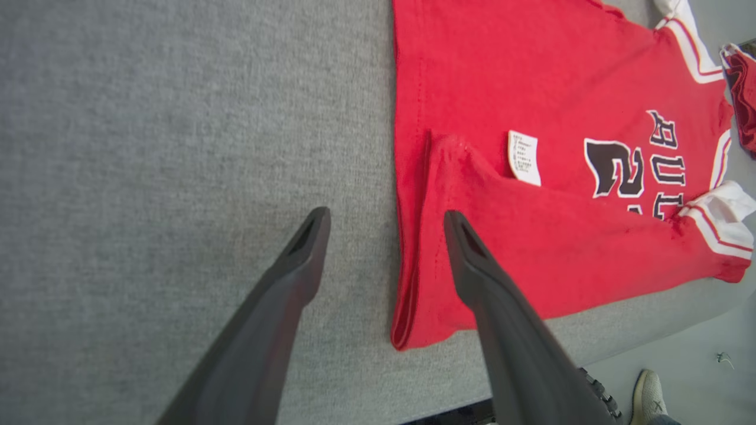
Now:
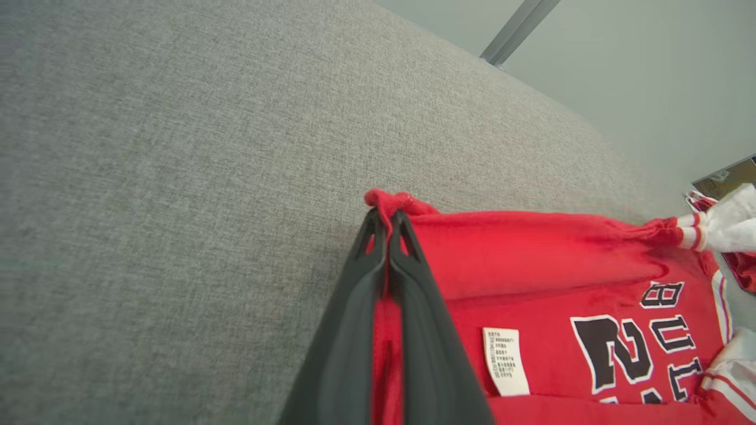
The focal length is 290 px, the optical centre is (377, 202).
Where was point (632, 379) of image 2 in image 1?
[622, 194]
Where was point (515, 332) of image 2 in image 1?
[534, 140]
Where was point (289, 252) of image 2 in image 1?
[331, 36]
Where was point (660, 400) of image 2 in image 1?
[639, 211]
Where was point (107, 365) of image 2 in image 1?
[188, 122]
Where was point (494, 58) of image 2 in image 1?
out of view
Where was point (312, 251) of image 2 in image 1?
[352, 38]
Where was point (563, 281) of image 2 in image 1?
[581, 99]
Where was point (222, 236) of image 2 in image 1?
[265, 14]
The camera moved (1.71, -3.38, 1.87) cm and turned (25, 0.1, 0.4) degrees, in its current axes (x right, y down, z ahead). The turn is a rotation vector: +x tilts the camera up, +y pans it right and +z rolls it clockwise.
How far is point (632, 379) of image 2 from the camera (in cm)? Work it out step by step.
Match in image 1: (622, 194)
Lens distortion: too large to triangulate
Depth ≈ 17.4 cm
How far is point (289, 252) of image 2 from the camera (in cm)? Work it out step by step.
Match in image 1: (331, 36)
Lens distortion: small
With the camera's turn undone = (331, 36) rotated by (-25, -0.1, -0.4) degrees = (336, 178)
Parallax in y = 178 - 252 = -74 px
Pixels from centre = 178 - 202 = -24 px
Depth = (focal length × move down - pixels from centre × move ahead) / parallax = (290 × (-3.38) - (-24) × 1.87) / (-74) = (-980.2 - (-44.88)) / (-74) = -935.32 / (-74) = 12.6 cm
